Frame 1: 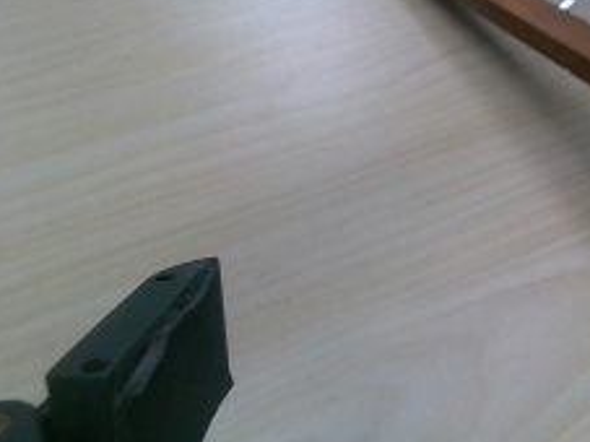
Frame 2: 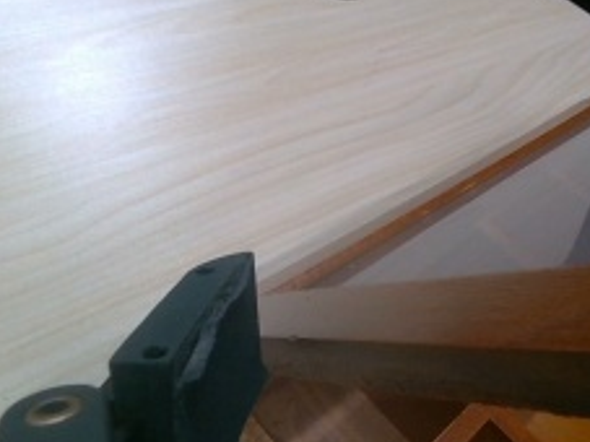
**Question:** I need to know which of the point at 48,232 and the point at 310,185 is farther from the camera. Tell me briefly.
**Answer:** The point at 310,185.

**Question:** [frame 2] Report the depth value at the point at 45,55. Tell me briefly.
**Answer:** About 337 millimeters.

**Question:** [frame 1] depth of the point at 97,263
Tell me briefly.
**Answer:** It's roughly 182 millimeters from the lens.

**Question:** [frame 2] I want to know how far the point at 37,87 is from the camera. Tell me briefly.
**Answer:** Around 317 millimeters.

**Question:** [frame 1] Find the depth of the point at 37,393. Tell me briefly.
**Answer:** I'd estimate 158 millimeters.

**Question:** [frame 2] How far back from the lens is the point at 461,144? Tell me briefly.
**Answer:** 351 millimeters from the camera.

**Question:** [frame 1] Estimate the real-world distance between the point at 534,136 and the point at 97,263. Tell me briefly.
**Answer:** Estimated: 160 millimeters.

